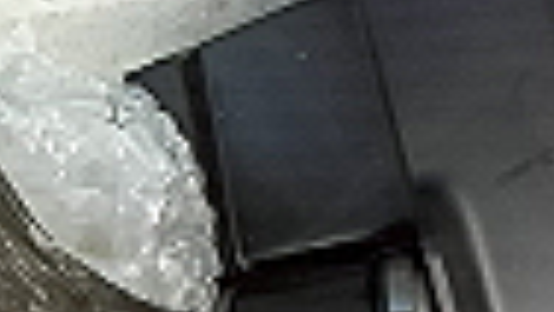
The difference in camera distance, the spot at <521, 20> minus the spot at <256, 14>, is -35 centimetres.
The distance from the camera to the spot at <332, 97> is 50 centimetres.
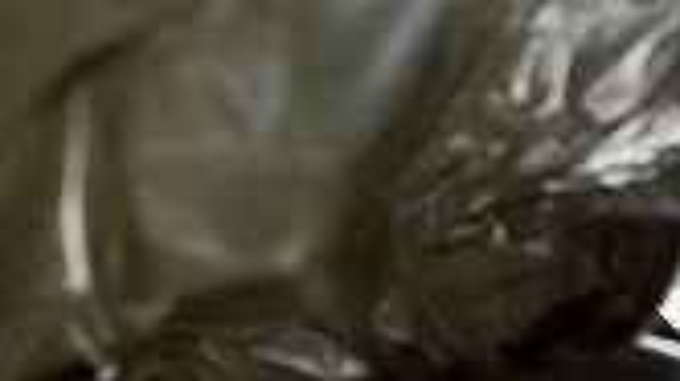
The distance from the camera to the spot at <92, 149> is 10 centimetres.
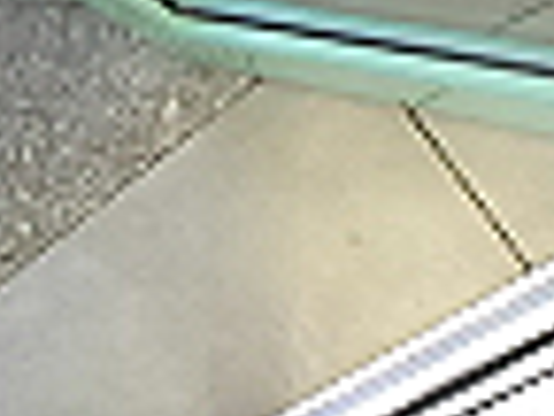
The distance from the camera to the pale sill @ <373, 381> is 111 centimetres.
